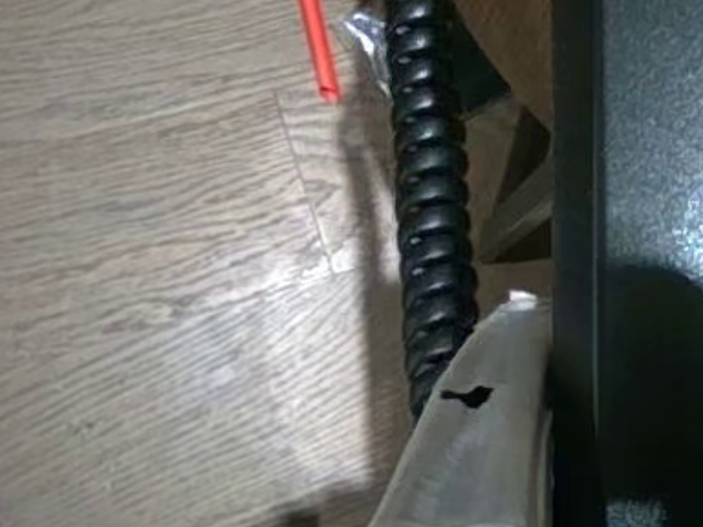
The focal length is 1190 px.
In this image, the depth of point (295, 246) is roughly 84.9 centimeters.
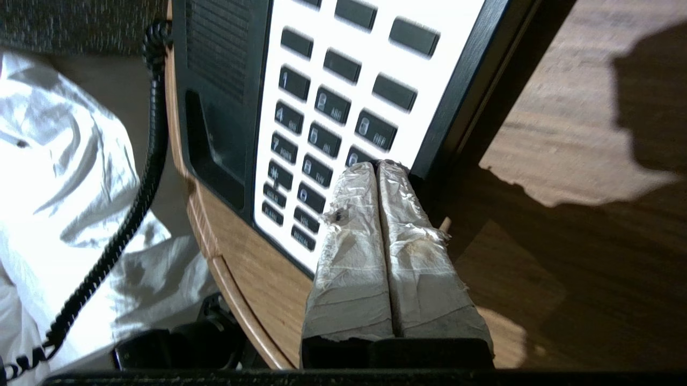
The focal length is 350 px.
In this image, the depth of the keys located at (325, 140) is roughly 12.5 centimeters.
